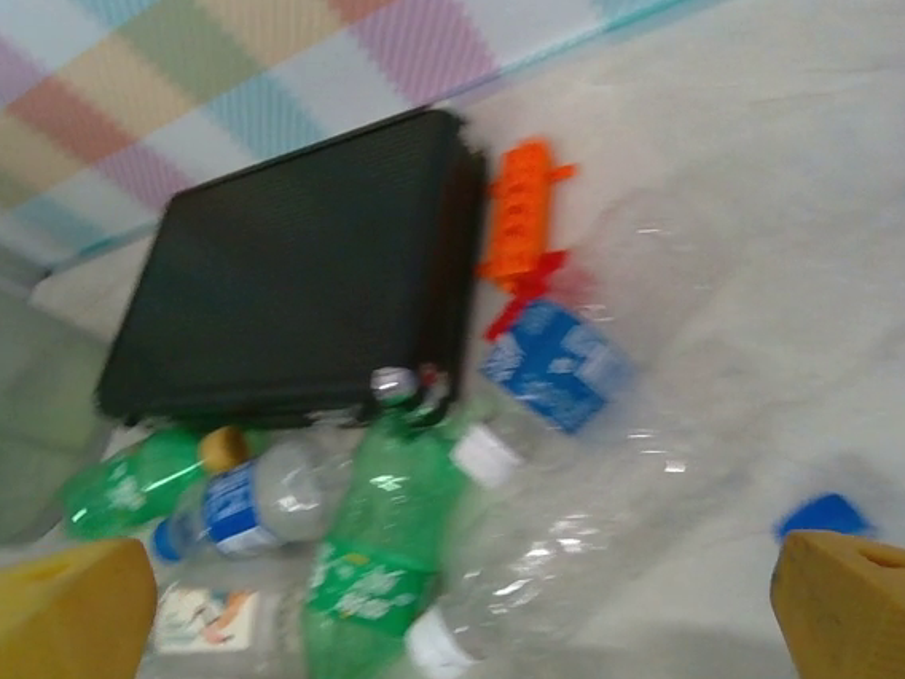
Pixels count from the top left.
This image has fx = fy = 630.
Scanning this photo from top to bottom, which of the green bottle seen at (x=380, y=558) or the blue label seen at (x=552, y=359) do you reach last?
A) the green bottle B) the blue label
A
If the photo were a map with north at the top, would the blue label seen at (x=552, y=359) be north of the green bottle seen at (x=380, y=558)?
A) yes B) no
A
If the blue label seen at (x=552, y=359) and the green bottle seen at (x=380, y=558) swapped places, on which side of the blue label seen at (x=552, y=359) would the green bottle seen at (x=380, y=558) then be in the image, right or left?
A) left B) right
B
Which object has less sideways clearance from the picture's right border, the green bottle seen at (x=380, y=558) or the blue label seen at (x=552, y=359)?
A) the green bottle B) the blue label
B
